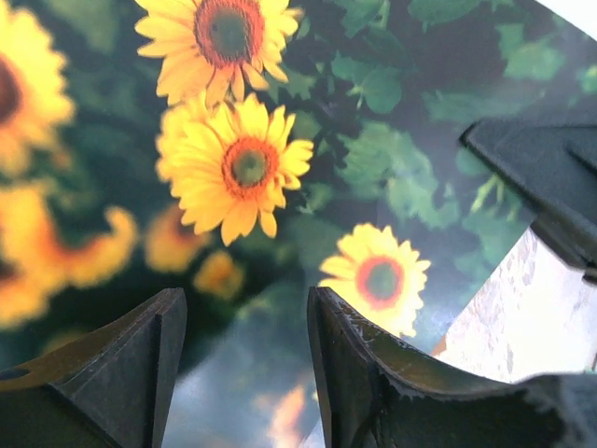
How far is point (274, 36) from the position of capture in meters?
0.160

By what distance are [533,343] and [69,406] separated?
352 mm

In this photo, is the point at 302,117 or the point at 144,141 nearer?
the point at 144,141

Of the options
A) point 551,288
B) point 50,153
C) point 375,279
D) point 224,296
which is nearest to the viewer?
point 50,153

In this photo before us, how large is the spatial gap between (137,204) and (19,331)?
54 millimetres

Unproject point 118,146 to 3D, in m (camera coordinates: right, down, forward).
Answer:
(-0.062, -0.027, 0.133)

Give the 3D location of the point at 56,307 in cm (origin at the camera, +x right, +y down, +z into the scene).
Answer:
(-7.7, 2.7, 12.1)

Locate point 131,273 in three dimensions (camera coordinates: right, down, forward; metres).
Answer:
(-0.058, 0.017, 0.135)

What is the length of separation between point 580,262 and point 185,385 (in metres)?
0.172

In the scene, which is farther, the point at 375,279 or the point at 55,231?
the point at 375,279

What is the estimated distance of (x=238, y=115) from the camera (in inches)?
6.15

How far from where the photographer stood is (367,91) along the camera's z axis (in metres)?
0.171

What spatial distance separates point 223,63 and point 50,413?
132 mm

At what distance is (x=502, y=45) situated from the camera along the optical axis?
0.174 meters

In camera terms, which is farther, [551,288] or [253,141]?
[551,288]

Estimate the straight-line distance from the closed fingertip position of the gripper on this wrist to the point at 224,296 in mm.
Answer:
14

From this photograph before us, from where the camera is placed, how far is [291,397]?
172 millimetres

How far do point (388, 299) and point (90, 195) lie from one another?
0.415 feet

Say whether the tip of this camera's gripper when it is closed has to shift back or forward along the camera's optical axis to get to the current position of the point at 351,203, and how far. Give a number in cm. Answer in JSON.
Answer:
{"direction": "forward", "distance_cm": 2.8}

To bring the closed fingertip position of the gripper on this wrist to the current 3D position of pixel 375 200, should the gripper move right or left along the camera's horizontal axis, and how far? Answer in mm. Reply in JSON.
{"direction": "right", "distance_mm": 52}

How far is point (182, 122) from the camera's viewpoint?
0.477 feet

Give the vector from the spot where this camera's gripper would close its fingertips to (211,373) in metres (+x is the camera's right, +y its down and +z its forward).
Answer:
(-0.015, 0.032, 0.007)

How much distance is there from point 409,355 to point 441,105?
0.123 m

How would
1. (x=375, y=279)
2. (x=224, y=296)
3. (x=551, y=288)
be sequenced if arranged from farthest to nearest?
(x=551, y=288), (x=375, y=279), (x=224, y=296)

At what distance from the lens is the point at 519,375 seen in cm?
31.5

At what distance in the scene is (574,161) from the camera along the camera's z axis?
161 mm

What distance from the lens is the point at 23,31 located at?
114 mm
